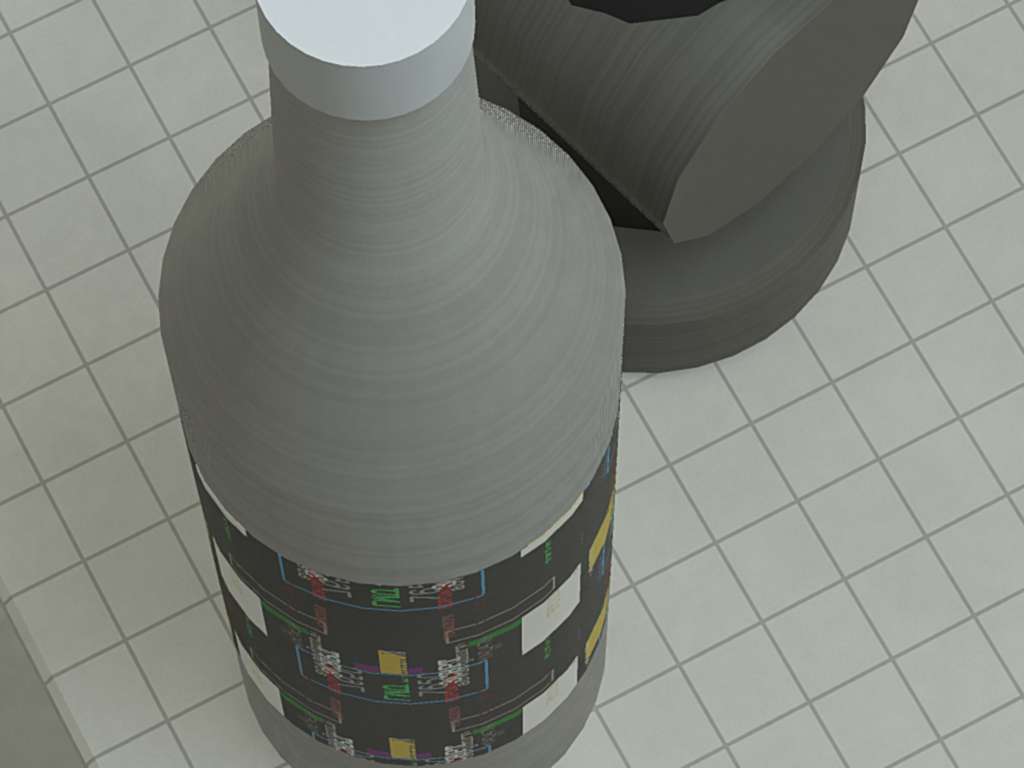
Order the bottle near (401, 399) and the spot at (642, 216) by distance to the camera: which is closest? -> the bottle near (401, 399)
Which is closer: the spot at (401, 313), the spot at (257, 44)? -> the spot at (401, 313)
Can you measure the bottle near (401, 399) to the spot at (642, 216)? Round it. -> 0.20 meters
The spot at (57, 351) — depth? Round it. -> 0.84 meters
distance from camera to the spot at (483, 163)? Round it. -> 0.59 meters
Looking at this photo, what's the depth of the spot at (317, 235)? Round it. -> 0.59 meters
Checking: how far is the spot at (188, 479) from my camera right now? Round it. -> 0.83 meters
